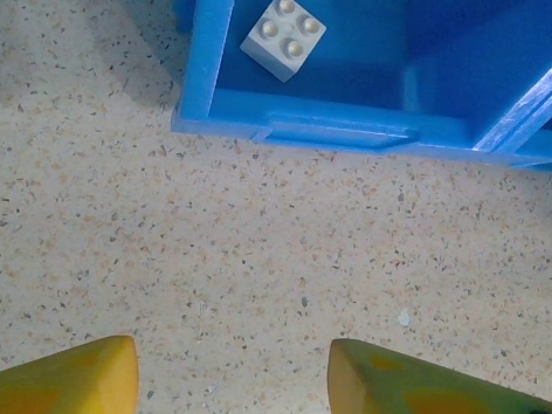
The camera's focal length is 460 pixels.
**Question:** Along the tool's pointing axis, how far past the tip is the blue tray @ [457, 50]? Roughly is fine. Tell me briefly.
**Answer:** Looks like 17 cm.

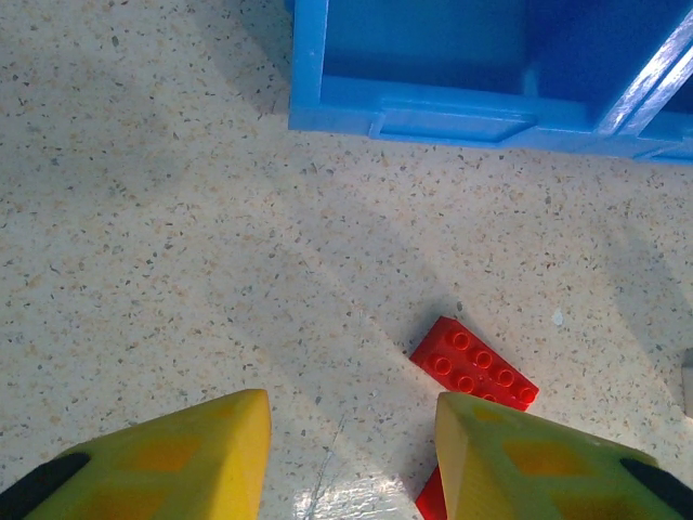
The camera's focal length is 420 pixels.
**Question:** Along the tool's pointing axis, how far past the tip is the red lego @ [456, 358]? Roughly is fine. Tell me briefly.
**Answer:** Looks like 11 cm.

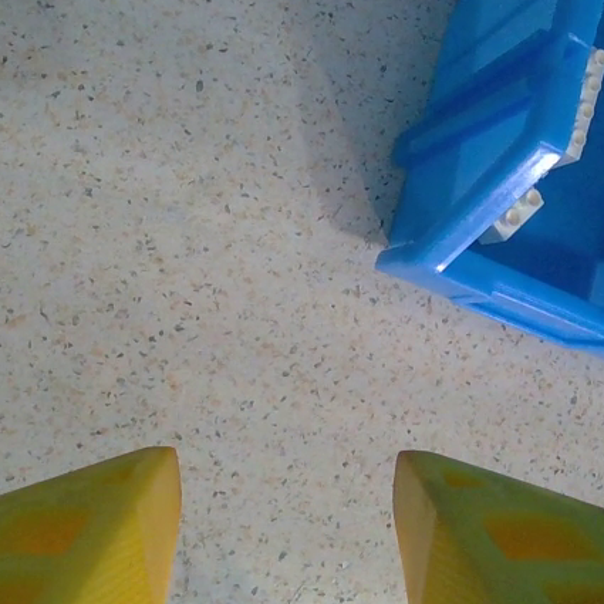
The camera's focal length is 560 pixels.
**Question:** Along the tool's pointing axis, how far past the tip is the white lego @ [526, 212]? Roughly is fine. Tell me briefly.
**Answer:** Looks like 19 cm.

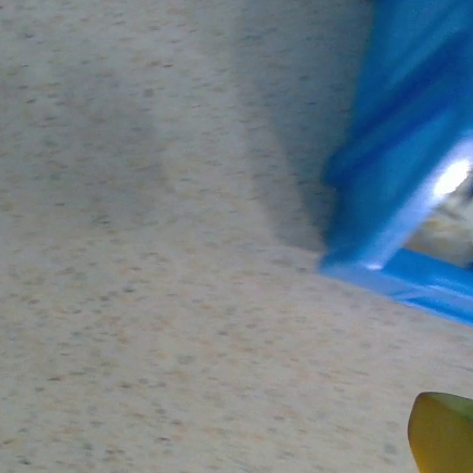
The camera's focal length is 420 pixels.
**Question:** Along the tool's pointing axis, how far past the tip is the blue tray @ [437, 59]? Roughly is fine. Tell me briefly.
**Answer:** Looks like 11 cm.

